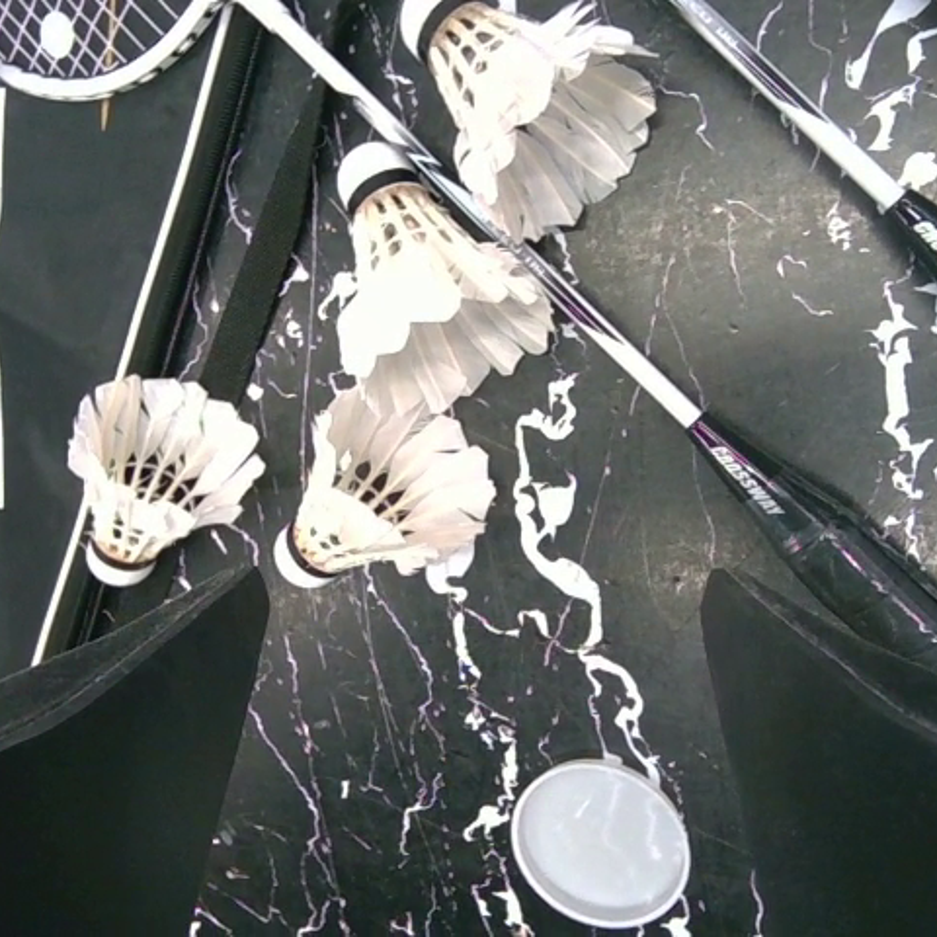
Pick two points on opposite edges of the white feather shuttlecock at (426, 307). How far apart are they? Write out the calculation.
Actual span ≈ 7.8 cm
Endpoints: (338, 189), (481, 380)
Span in the image = √((481 - 338)² + (380 - 189)²) = 239 px
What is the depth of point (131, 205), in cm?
31.5
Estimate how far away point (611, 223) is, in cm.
27.3
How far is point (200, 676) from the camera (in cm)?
11.7
